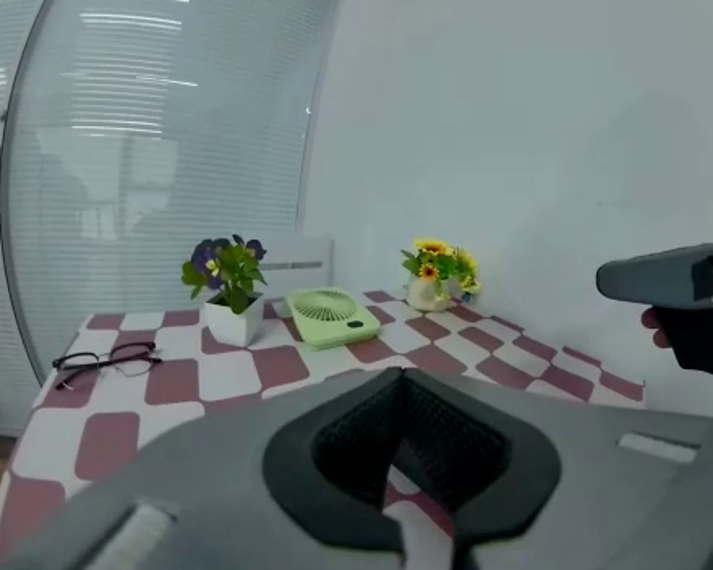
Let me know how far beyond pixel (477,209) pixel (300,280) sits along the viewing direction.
39.1 centimetres
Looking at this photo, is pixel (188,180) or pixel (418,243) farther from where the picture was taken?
pixel (188,180)
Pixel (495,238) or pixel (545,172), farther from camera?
pixel (495,238)
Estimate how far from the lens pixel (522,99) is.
38.4 centimetres
